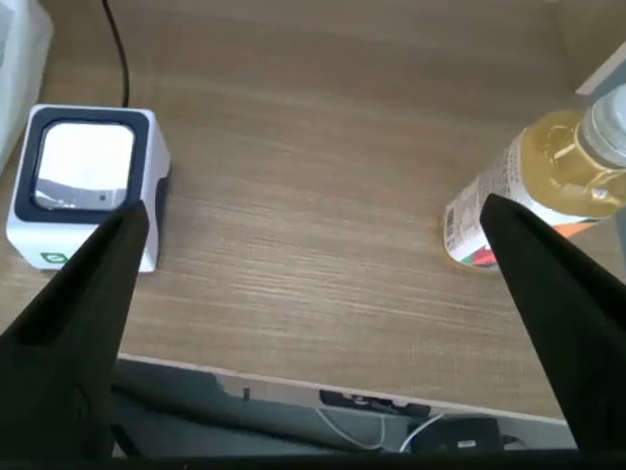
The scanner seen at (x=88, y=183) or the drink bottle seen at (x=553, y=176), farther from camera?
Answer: It's the scanner.
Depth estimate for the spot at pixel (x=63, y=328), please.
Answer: About 0.078 m.
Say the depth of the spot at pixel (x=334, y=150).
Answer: The spot at pixel (x=334, y=150) sits about 0.403 m away.
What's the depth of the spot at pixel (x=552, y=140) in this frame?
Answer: Its depth is about 0.250 m.
